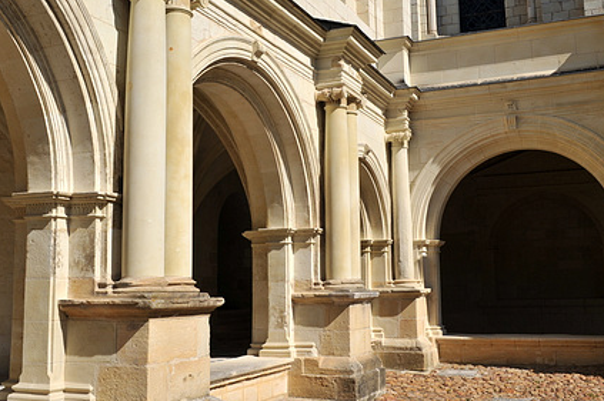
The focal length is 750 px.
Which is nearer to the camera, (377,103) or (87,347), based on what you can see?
(87,347)

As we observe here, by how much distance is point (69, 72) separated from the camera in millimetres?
6255

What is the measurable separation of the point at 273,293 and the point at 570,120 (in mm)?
6637

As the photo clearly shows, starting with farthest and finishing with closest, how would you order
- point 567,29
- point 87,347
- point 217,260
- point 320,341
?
point 217,260 > point 567,29 > point 320,341 > point 87,347

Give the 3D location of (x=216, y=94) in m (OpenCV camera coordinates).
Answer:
(-1.11, -1.37, 9.71)

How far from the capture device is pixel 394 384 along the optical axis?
11.6 metres

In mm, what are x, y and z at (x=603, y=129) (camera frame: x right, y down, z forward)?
(5260, -1247, 13086)

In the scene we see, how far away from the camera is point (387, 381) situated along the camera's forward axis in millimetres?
11842

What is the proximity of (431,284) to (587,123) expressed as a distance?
4.05 metres

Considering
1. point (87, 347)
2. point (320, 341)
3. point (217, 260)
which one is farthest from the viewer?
point (217, 260)

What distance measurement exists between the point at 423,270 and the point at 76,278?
8.91 m

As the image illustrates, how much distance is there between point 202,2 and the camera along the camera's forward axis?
7.50 meters

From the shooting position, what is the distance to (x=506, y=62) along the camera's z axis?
13916 mm

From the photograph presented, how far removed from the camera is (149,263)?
6.33m

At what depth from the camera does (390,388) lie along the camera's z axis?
11145 mm

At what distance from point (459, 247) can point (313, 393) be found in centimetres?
1105

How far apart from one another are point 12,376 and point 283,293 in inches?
173

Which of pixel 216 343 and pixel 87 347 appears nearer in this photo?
pixel 87 347

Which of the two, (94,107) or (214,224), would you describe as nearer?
(94,107)

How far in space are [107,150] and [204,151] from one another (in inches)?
301

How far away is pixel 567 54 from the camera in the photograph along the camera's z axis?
44.2 ft

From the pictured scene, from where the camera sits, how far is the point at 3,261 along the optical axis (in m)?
10.9

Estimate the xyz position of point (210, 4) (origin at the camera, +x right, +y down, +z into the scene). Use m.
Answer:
(-1.01, -2.16, 8.25)
